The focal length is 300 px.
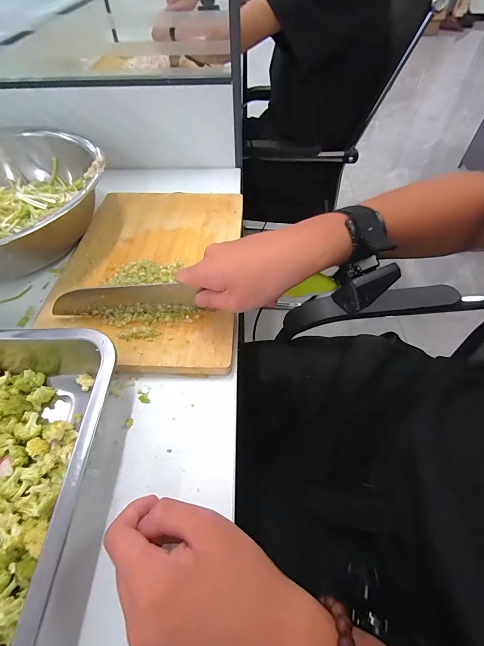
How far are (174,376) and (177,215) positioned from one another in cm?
26.0

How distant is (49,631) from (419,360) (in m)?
0.49

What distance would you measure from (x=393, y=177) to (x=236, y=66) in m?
1.68

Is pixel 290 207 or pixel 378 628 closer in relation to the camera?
pixel 378 628

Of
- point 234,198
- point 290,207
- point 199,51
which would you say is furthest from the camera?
point 199,51

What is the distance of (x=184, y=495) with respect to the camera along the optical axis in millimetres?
244

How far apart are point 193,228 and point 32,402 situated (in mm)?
290

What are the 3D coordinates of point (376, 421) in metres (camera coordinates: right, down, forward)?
(0.180, 0.131, 0.406)

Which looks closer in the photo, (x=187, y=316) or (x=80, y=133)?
(x=187, y=316)

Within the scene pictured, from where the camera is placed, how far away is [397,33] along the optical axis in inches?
25.61

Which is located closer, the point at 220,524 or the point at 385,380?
the point at 220,524

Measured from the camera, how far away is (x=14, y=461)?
0.25 metres

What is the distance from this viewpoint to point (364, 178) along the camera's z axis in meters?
1.89

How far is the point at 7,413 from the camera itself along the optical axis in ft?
0.90

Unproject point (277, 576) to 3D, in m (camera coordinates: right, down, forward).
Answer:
(0.023, 0.162, 0.195)

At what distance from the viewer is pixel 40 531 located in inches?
8.57

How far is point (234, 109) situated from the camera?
500mm

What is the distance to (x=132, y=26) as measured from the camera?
4.915ft

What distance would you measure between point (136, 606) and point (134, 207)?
1.511 ft

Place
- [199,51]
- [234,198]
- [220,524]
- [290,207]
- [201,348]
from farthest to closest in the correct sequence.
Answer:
[199,51], [290,207], [234,198], [201,348], [220,524]

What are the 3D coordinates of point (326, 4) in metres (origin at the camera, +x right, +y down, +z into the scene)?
(0.167, -0.631, 0.602)

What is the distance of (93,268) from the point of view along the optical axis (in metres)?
0.39

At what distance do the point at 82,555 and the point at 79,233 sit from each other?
37.6cm
